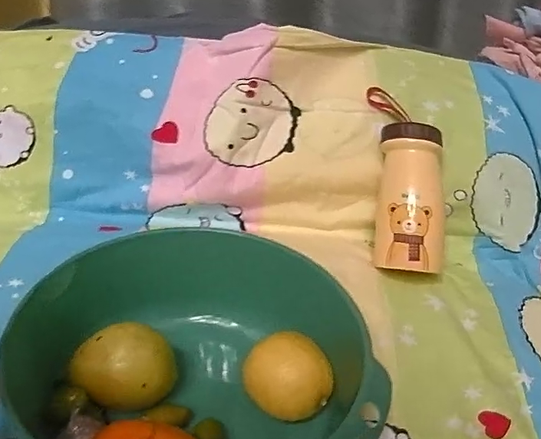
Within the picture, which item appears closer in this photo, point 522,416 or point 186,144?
point 522,416

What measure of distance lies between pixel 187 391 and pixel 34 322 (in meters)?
0.110

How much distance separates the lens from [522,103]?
1.630ft

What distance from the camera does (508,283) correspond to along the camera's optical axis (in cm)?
47.8

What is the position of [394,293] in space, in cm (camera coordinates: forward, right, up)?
(41.8, 11.4, -6.3)

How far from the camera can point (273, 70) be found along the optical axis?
46.3 centimetres

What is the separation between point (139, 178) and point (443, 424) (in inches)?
14.96

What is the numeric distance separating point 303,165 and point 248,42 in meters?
0.138

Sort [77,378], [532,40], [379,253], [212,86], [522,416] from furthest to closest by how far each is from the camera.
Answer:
[532,40] > [212,86] > [379,253] > [522,416] > [77,378]

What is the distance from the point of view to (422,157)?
16.89 inches

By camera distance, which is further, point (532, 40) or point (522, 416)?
point (532, 40)

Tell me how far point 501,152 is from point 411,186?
15.7 cm

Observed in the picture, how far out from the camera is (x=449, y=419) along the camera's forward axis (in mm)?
299

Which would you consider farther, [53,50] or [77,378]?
[53,50]

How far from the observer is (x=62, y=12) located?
0.823 metres

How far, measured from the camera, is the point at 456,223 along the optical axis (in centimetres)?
49.7

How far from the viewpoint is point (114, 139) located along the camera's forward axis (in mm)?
481

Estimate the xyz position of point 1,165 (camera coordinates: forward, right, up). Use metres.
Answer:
(0.486, -0.304, 0.075)

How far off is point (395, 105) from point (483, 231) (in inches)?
6.60

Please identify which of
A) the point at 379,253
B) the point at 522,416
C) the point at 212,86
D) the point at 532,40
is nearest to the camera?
the point at 522,416

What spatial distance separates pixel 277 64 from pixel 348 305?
0.927 feet

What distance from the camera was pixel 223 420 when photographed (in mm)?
278

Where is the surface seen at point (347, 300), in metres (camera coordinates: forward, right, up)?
(0.275, 0.046, -0.046)
